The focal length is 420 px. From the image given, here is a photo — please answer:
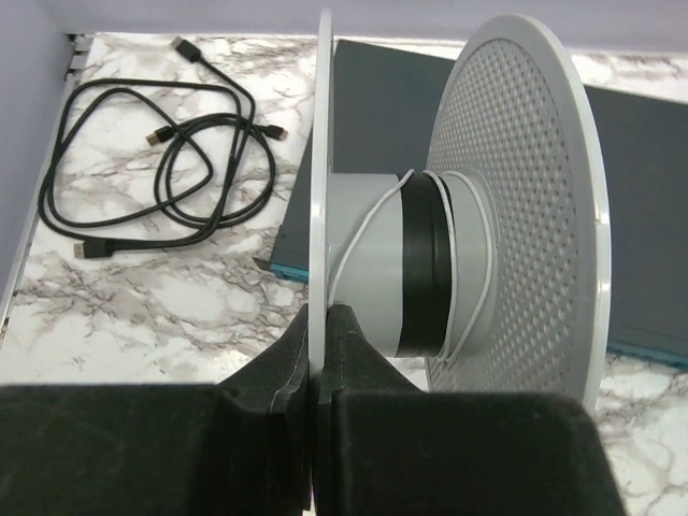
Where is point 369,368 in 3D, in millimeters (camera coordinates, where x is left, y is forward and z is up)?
(-5, 89, -22)

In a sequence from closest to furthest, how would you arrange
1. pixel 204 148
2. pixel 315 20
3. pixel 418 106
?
1. pixel 418 106
2. pixel 204 148
3. pixel 315 20

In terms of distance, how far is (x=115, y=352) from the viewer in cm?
43.6

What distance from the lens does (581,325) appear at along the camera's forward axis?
0.102 meters

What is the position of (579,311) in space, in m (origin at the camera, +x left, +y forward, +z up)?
(-0.057, 0.102, -0.012)

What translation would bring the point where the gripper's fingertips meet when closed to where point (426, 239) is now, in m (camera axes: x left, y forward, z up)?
(-0.035, 0.003, 0.027)

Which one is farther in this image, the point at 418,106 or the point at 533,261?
the point at 418,106

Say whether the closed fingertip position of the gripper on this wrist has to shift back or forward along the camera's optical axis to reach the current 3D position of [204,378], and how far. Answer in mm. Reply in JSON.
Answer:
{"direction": "forward", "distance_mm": 279}

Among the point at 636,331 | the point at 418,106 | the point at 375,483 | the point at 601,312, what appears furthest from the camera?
the point at 418,106

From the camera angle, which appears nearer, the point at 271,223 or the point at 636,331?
the point at 636,331

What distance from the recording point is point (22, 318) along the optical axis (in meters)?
0.448

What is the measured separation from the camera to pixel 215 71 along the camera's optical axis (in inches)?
20.79

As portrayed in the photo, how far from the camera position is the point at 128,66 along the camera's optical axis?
1.781 ft

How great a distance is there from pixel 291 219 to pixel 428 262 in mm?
295

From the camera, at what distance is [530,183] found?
128 millimetres

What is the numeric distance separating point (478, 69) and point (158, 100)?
480 millimetres

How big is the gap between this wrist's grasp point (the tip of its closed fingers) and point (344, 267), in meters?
0.018

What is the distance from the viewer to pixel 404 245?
152 mm

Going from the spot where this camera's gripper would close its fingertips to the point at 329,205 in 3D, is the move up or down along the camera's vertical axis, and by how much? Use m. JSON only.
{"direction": "up", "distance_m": 0.040}

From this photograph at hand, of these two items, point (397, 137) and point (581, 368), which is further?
point (397, 137)

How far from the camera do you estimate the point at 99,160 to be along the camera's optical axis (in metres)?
0.502

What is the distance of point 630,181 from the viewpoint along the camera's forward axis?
44.0cm

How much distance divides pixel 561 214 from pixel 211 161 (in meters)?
0.456

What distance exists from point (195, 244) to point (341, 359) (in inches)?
16.29

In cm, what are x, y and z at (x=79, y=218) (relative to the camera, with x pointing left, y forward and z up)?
(30.8, 47.9, 5.1)

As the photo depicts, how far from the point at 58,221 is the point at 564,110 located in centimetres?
52.1

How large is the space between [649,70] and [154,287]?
0.661 meters
